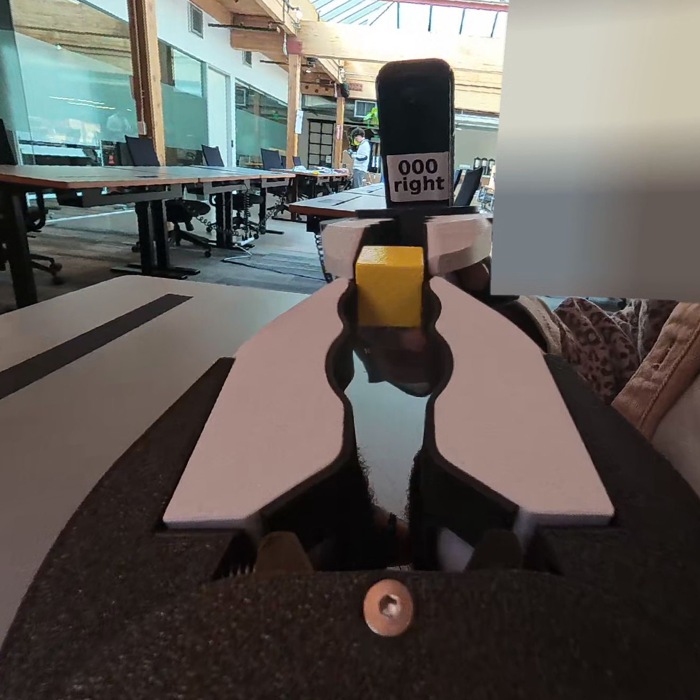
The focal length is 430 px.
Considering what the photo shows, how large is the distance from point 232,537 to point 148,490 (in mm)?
17

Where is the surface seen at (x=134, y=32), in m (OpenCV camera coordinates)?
(-1.966, -2.950, 3.880)

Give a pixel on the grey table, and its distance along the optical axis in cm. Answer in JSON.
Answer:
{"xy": [19, 382], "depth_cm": 48.5}

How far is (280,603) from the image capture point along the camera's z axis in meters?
0.05

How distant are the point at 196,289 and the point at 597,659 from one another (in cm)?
85.3

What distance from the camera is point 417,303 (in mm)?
126

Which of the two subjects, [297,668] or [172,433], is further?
[172,433]

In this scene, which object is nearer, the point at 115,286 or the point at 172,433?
the point at 172,433

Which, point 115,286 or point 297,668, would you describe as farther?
point 115,286

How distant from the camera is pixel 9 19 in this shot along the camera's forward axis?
13.319ft

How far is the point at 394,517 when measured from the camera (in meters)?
0.32

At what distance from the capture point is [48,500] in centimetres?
33.7

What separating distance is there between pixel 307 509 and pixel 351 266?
0.282 ft

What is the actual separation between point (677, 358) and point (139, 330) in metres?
0.62

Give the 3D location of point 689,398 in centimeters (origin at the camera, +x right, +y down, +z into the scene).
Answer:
(19.9, 2.8, 23.3)

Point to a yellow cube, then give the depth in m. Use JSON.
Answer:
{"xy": [387, 287], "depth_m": 0.125}

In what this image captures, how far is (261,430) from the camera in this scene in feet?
0.27

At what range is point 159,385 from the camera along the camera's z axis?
0.49m

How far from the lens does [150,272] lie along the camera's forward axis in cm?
334.1
